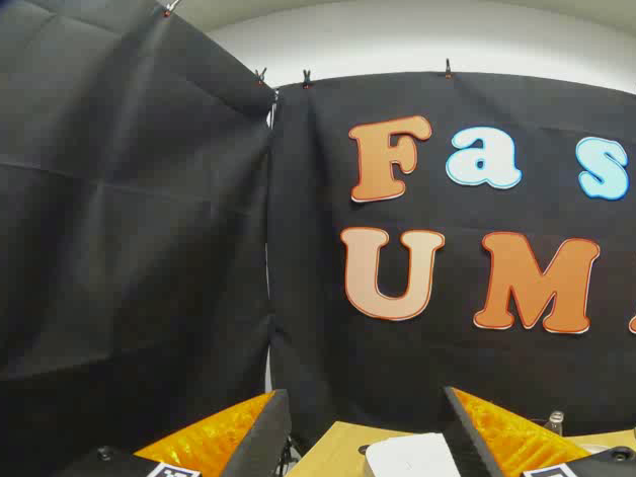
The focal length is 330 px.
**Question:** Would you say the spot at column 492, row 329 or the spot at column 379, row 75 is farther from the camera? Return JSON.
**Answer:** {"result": "spot at column 379, row 75"}

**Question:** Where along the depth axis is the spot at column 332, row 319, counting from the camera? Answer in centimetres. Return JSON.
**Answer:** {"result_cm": 96.5}

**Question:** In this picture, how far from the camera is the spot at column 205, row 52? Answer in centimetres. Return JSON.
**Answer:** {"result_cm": 79.3}

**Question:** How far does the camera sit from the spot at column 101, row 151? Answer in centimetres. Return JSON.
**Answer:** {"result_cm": 56.2}

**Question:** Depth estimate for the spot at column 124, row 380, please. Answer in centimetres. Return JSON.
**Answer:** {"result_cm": 55.9}

